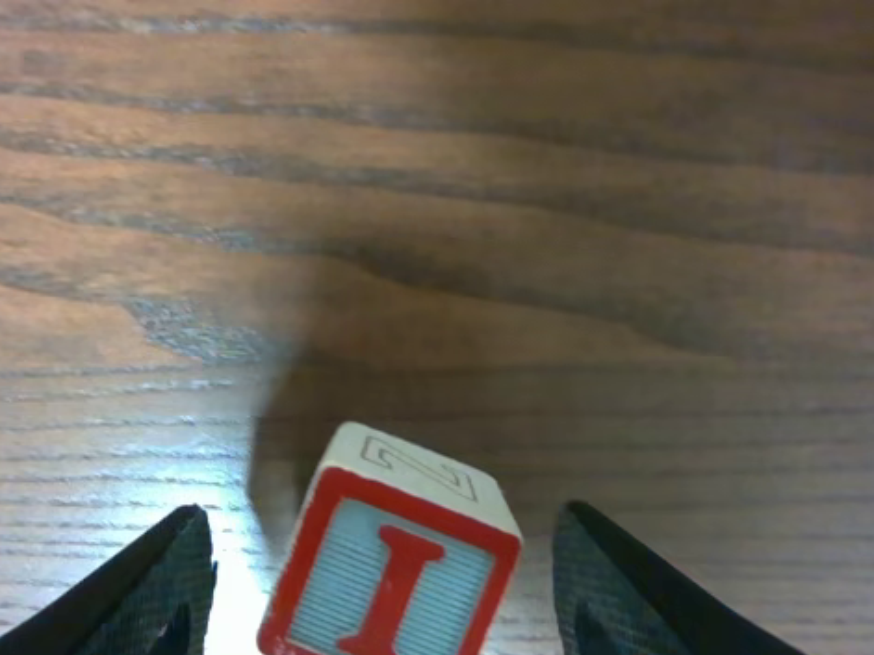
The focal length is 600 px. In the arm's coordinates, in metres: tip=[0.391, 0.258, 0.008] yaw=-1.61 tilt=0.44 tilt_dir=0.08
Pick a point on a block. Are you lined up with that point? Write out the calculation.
Block: at (394, 577)
Where the gripper would land: (373, 552)
Offset right in the picture ~ 0.004 m
Offset up in the picture ~ 0.001 m
Picture right, in the arm's axes = (cos(yaw), sin(yaw)) = (cos(-1.61), sin(-1.61)) = (-0.039, -0.999)
Picture up, in the arm's axes = (-sin(yaw), cos(yaw)) = (0.999, -0.039)
Move = offset right * picture right + offset up * picture up = 0.004 * (-0.039, -0.999) + 0.001 * (0.999, -0.039) = (0.001, -0.004) m
New position = tip + move = (0.391, 0.258) + (0.001, -0.004) = (0.392, 0.254) m
Distance to move = sqrt(0.001**2 + (-0.004)**2) = 0.004 m
Lined up (within 0.02 m)? 0.004 < 0.02, so yes
